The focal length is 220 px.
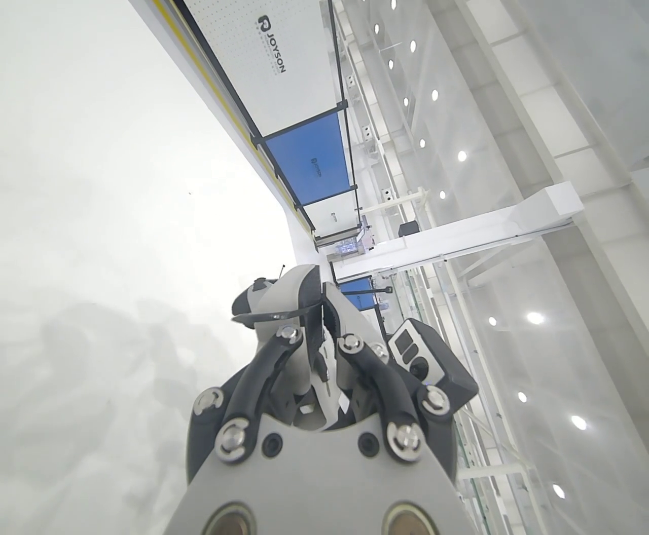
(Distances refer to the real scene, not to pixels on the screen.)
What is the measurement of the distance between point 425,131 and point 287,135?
3885 mm

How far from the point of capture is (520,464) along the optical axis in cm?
362.5

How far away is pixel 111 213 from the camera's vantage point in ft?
0.596

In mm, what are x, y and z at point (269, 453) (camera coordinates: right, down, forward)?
(-13, 47, 59)

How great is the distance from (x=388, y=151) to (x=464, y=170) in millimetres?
1747

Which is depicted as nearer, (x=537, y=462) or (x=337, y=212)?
(x=337, y=212)

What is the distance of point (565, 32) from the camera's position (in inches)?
103.15

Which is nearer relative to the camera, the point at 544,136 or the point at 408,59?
the point at 544,136

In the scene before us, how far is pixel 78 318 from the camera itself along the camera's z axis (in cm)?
14.6

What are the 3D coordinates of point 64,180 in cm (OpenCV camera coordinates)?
(-17.4, -6.4, 15.5)

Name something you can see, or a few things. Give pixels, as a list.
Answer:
- zip tie (274,314)

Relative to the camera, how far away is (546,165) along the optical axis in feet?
8.987

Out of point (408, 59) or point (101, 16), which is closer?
point (101, 16)

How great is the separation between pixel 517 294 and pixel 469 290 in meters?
0.993

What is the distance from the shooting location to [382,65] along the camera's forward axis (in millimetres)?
4857

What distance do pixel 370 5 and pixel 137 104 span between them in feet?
22.429

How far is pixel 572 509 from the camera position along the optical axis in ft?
9.965

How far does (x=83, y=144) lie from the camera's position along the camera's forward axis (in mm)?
172
